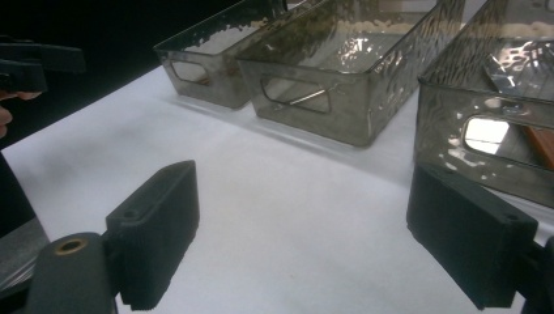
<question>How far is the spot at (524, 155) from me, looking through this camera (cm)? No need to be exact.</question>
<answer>22 centimetres.</answer>
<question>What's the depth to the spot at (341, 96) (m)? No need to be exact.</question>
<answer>0.24 metres.</answer>
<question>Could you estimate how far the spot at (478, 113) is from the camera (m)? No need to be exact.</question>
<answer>0.17 metres.</answer>
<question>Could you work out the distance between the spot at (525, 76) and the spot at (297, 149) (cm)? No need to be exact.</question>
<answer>25 centimetres.</answer>
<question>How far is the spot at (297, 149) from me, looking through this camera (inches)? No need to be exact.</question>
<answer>11 inches.</answer>
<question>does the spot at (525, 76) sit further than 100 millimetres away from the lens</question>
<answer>Yes.</answer>
